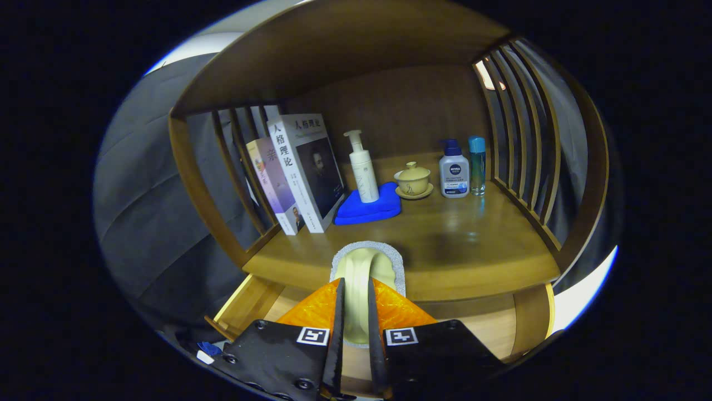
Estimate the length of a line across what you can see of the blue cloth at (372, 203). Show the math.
Actual span ≈ 13.7 cm
Opposite edges: (337, 212), (399, 197)
Span in pixels = √((399 - 337)² + (212 - 197)²) = 64 px
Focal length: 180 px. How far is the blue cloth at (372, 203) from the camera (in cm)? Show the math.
Depth = focal length × actual span / span in pixels = 180 × 13.7 / 64 = 38.5 cm
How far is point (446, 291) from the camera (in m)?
0.17
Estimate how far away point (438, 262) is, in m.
0.22
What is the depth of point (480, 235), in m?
0.23
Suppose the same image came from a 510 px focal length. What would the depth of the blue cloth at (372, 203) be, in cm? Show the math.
Depth = focal length × actual span / span in pixels = 510 × 13.7 / 64 = 109.2 cm
